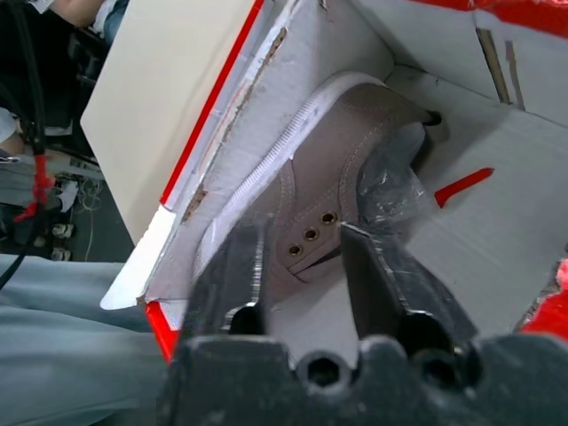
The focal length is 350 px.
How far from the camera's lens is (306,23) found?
0.161m

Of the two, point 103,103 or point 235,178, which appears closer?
point 235,178

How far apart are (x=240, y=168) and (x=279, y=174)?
21 millimetres

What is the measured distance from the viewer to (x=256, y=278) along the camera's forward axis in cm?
7.0

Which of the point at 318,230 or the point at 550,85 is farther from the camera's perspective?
the point at 318,230

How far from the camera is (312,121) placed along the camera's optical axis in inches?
6.89

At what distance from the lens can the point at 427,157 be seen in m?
0.193

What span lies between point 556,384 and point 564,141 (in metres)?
0.146

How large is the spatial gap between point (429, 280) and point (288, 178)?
0.356ft

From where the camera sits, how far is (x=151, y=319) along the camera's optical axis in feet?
0.635

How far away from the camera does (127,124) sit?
47.4 cm

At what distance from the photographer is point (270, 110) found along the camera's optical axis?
0.176 meters

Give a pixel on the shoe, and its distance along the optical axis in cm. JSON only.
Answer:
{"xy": [329, 178], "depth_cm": 16.8}

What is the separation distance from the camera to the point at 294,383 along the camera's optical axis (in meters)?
0.053

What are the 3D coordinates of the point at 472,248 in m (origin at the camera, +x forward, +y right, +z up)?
(0.173, 0.096, -0.018)

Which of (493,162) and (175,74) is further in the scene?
(175,74)

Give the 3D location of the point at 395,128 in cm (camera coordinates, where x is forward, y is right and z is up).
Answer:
(15.7, 5.2, 3.8)

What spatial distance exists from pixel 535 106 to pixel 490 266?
0.076m
